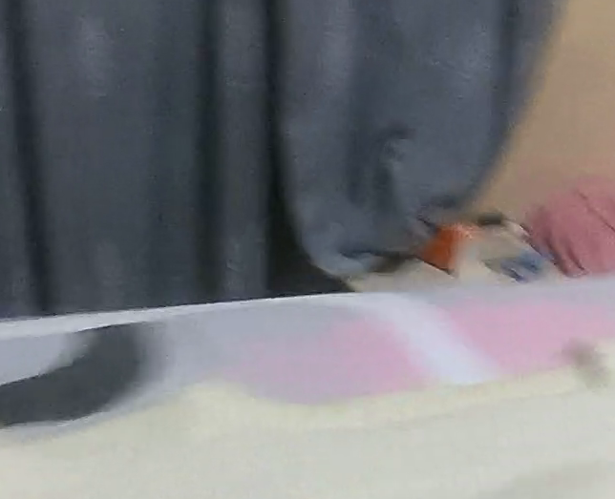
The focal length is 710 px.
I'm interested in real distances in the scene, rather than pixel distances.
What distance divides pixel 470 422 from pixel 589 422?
0.045 metres

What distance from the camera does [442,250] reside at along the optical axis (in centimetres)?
119.9

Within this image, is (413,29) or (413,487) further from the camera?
(413,29)

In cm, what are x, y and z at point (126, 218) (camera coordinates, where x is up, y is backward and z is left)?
(5.3, -111.2, 28.5)

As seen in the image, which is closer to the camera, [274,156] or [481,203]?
[274,156]

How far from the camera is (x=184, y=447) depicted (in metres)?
0.194

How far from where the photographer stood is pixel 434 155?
1160 millimetres

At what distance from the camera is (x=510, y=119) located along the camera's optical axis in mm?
1194

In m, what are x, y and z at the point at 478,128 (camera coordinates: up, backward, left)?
(0.212, -1.178, -0.293)

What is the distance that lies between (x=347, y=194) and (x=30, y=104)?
1.677ft

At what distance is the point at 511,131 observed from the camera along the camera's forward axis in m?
1.203

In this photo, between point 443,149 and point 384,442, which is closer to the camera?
point 384,442

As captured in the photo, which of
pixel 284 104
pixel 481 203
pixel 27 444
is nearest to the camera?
pixel 27 444

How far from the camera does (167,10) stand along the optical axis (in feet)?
3.426

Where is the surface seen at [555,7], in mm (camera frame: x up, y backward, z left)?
(439, -1153, -444)

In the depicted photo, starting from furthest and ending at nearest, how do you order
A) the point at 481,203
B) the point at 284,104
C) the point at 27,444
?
the point at 481,203, the point at 284,104, the point at 27,444

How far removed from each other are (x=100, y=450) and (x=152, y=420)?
20 millimetres

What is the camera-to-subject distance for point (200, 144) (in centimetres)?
114.0

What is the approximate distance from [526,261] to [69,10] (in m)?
0.854

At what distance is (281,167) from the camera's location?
1.135 metres

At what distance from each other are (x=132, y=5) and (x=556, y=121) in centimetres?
81.6

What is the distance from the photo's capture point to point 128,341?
0.811 feet

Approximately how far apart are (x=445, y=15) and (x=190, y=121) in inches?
17.87
